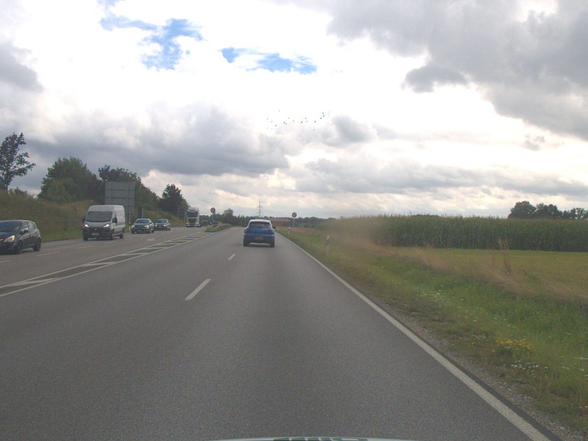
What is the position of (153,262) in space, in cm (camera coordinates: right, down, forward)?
(-510, 144, 2143)

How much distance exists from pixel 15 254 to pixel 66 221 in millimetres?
28324

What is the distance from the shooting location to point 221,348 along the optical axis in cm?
719

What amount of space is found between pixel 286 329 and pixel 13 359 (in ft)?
12.0

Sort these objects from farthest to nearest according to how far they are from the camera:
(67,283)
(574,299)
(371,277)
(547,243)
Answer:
1. (547,243)
2. (371,277)
3. (67,283)
4. (574,299)

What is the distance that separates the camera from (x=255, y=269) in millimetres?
19005

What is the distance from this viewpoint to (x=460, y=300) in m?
13.2

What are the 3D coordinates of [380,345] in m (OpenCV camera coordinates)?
(1.09, 1.51, 7.52)

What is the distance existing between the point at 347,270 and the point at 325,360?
13.2 meters

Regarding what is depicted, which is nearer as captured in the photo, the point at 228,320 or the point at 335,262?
the point at 228,320

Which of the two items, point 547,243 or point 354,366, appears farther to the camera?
point 547,243

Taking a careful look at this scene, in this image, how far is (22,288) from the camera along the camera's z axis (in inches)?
521

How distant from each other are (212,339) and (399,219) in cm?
3937

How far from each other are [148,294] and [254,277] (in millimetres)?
4647

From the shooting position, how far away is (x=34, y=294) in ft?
40.2

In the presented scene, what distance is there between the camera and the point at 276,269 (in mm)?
19418

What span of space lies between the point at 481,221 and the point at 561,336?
130 ft

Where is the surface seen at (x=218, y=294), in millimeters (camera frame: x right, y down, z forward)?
(-1576, 1475, 12312)

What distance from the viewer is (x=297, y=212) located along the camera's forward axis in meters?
75.2

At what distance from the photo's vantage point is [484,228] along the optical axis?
4420cm

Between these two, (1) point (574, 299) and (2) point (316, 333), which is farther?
(1) point (574, 299)

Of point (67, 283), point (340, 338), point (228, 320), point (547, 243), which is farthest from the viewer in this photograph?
point (547, 243)

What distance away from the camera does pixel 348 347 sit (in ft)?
24.3
